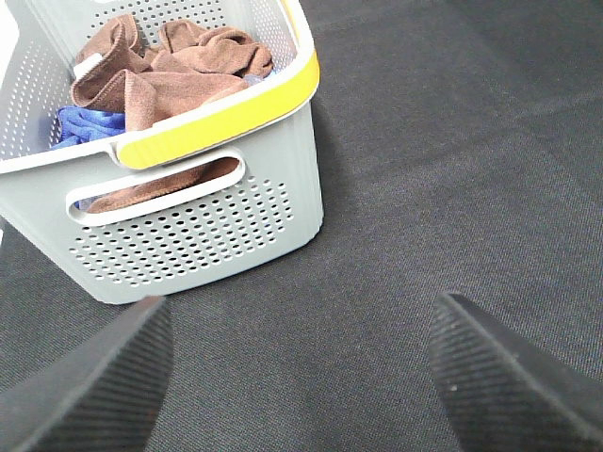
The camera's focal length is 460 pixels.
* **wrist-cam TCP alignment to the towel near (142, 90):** Left 0.13 m, up 0.02 m.
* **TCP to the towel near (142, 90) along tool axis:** 0.31 m.
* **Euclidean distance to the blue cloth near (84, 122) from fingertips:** 0.44 m.
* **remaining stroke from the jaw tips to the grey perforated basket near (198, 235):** 0.24 m.
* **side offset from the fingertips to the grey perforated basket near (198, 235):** Left 0.08 m.
